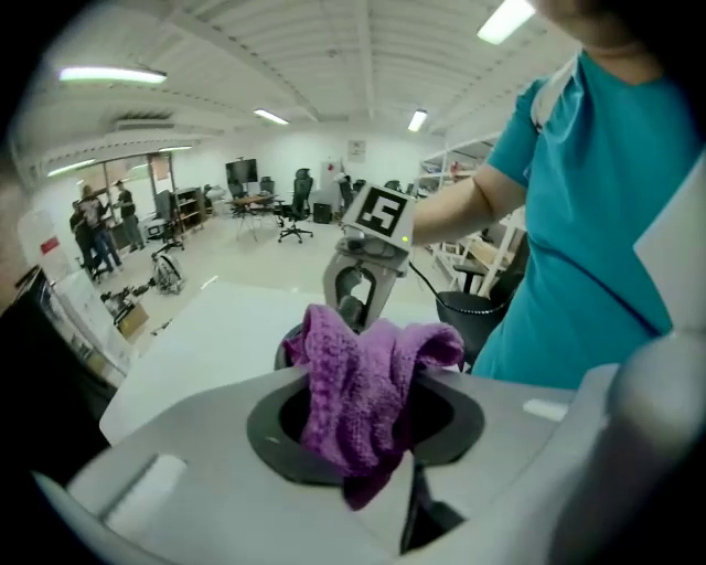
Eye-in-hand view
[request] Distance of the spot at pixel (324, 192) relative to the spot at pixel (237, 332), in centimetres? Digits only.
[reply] 434.0
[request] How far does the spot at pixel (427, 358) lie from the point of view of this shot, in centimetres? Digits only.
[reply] 9.8
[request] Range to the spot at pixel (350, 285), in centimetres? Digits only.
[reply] 24.8
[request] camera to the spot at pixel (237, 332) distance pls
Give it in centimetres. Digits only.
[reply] 38.6
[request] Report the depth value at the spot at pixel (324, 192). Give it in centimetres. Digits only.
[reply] 397.4
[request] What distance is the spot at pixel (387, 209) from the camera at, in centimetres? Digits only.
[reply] 19.4
